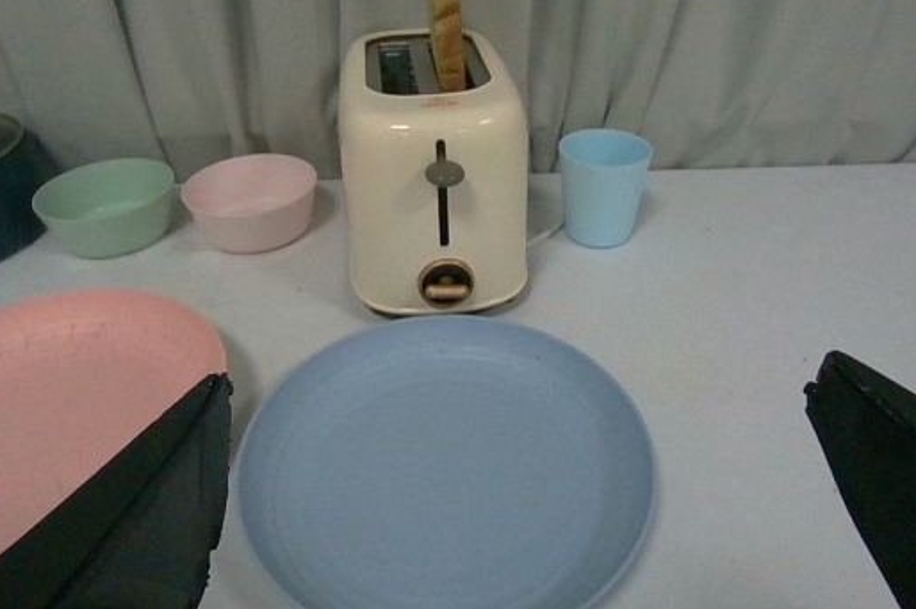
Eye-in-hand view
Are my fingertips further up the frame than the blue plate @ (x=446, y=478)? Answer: yes
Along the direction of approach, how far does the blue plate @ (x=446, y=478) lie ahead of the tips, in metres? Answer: 0.194 m
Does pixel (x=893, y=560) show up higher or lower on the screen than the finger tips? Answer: lower
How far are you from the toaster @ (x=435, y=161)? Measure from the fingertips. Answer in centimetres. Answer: 35.9 cm
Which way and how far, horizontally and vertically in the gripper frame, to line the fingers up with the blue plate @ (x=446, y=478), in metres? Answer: left: 0.002 m and down: 0.253 m
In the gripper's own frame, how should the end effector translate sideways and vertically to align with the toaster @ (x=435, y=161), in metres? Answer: left: 0.008 m and down: 0.126 m
